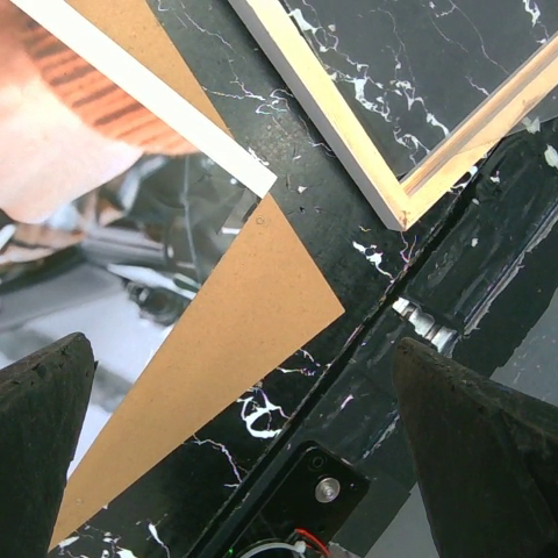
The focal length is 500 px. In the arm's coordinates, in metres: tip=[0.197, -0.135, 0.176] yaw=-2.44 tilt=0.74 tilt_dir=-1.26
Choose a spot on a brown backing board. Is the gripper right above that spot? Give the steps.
Brown backing board: pixel (266, 302)
Where the gripper would land: (157, 263)
Error right in the picture ≈ 0.068 m
Error up in the picture ≈ -0.028 m
Picture right, in the arm's axes = (cos(yaw), sin(yaw)) = (cos(-2.44), sin(-2.44)) = (-0.764, -0.645)
Picture up, in the arm's axes = (-sin(yaw), cos(yaw)) = (0.645, -0.764)
Move = error right × picture right + error up × picture up = 0.068 × (-0.764, -0.645) + (-0.028) × (0.645, -0.764) = (-0.070, -0.022) m
Target = tip + move = (0.197, -0.135) + (-0.070, -0.022) = (0.127, -0.157) m
Length of the move = √((-0.070)² + (-0.022)²) = 0.073 m
Lined up (within 0.02 m)? 0.073 ≥ 0.02, so no
